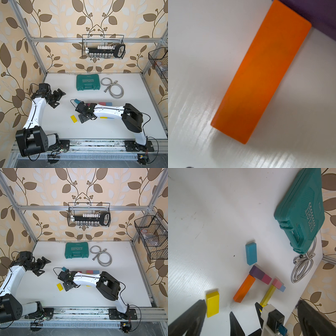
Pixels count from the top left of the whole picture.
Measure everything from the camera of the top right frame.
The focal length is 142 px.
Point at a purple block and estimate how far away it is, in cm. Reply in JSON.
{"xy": [323, 3], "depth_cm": 9.0}
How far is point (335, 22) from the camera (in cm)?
9.1
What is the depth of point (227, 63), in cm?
10.5
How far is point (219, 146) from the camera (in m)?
0.115
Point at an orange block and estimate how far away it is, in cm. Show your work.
Location: (261, 71)
Edge pixels: (241, 62), (280, 82)
Span in pixels = √((280 − 241)² + (82 − 62)²) = 44 px
Physical span ≈ 2.9 cm
Distance from the camera = focal length × physical span / span in pixels = 142 × 2.9 / 44 = 9.4 cm
